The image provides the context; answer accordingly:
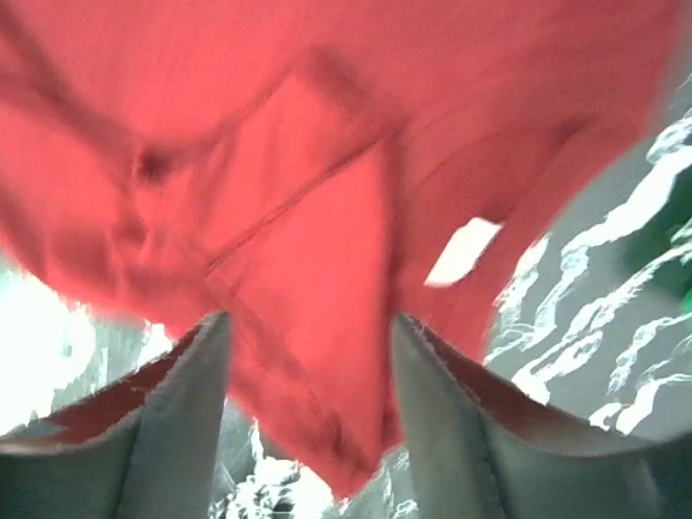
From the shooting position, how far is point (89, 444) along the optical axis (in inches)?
2.41

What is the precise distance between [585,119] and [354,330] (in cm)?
15.9

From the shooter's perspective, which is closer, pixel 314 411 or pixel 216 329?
pixel 216 329

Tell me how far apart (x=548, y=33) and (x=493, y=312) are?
14.4cm

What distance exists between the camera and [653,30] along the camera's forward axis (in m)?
0.242

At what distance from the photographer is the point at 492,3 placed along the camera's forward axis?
24.0 centimetres

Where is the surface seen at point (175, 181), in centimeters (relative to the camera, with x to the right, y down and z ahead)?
(-8.7, -4.0, 27.7)

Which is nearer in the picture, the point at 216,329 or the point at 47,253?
the point at 216,329

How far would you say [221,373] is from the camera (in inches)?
5.17

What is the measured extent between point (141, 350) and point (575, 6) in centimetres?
30.2

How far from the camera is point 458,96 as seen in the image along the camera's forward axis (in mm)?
258

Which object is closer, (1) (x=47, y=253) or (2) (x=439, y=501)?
(2) (x=439, y=501)

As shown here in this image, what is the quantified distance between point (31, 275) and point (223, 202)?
4.84 inches

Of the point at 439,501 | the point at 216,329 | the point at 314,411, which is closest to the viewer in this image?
the point at 439,501

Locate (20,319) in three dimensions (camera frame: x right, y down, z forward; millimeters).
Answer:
(-209, 39, 341)

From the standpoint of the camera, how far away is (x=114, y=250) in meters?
0.295

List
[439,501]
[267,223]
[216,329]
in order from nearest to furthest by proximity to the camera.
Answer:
[439,501] → [216,329] → [267,223]

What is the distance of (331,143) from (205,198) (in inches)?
2.77

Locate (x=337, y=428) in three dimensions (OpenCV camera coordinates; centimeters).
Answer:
(-0.6, 10.4, 34.3)

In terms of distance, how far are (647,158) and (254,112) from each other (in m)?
0.190

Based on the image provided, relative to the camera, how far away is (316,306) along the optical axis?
306mm

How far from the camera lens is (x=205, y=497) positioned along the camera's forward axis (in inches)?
4.37

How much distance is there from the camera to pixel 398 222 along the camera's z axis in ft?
0.932
